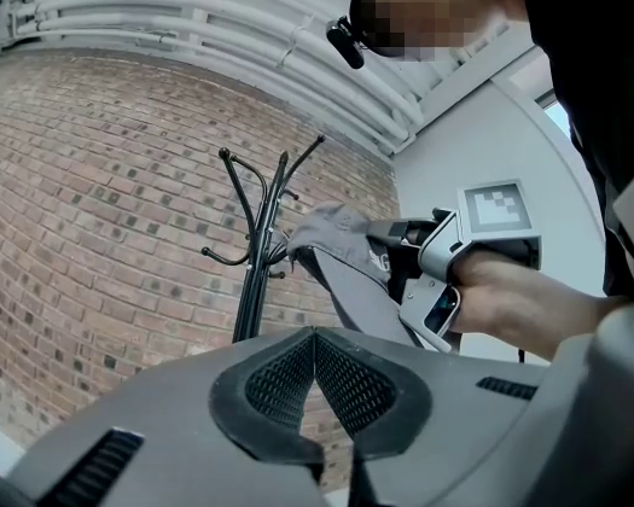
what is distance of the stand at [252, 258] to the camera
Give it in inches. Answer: 14.9 inches
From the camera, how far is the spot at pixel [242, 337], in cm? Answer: 32.1 centimetres
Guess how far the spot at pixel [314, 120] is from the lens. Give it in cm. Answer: 111.4 centimetres
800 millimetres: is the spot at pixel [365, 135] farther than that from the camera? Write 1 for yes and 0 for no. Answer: 1
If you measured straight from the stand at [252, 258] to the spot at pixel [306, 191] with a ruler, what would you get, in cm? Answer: 60.8 centimetres
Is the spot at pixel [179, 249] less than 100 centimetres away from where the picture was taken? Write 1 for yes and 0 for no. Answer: 1
